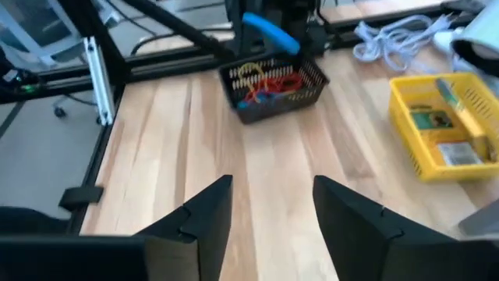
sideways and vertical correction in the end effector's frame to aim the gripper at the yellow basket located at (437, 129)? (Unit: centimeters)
Move the gripper 24.2 centimeters right and 4.8 centimeters down.
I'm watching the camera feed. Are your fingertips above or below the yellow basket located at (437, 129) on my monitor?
The fingertips appear below the yellow basket located at (437, 129) in the picture.
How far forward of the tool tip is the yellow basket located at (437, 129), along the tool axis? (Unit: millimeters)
Roughly 227 millimeters.
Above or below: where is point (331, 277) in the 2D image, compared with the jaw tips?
In the 2D image, point (331, 277) is below the jaw tips.
